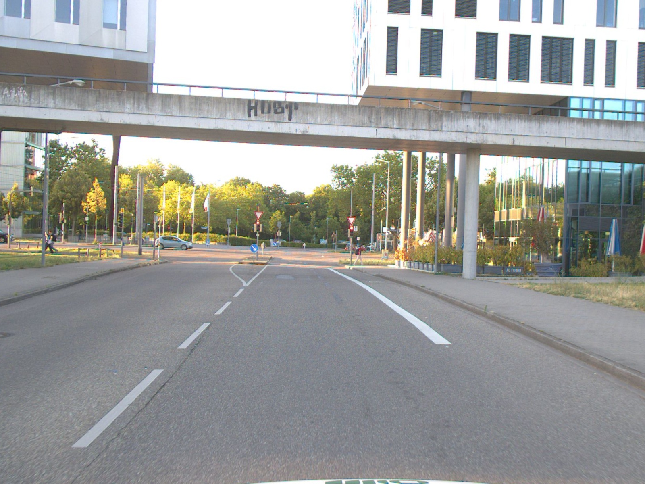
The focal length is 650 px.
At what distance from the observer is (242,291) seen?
19209 millimetres

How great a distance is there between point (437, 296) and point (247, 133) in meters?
12.7

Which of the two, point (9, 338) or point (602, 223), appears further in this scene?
point (602, 223)

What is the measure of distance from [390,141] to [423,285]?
29.1ft

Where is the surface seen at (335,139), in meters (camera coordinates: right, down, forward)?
(0.57, -4.24, 28.22)

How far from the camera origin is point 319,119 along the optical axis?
26905 millimetres

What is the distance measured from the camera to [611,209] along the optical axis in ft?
129

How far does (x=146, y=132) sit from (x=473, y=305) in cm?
1841

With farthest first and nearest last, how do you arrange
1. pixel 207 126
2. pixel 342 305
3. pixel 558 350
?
pixel 207 126, pixel 342 305, pixel 558 350

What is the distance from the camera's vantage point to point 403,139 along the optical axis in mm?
27478

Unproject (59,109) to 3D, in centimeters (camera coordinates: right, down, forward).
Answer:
(-1053, -507, 2641)

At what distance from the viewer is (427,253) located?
3675 centimetres

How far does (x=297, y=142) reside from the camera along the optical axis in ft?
97.6

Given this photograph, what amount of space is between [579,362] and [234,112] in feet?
68.4

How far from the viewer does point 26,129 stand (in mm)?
29111

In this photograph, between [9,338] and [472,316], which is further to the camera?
[472,316]

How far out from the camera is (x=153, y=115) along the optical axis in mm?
26538

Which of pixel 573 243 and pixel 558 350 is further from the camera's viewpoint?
pixel 573 243

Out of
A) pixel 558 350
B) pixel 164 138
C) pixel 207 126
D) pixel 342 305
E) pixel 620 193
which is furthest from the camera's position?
pixel 620 193

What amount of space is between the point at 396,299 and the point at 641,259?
1955 cm

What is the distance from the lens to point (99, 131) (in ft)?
95.1

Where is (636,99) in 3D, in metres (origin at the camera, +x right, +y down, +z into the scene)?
(19.27, -8.34, 39.33)

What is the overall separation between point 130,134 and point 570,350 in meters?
24.4
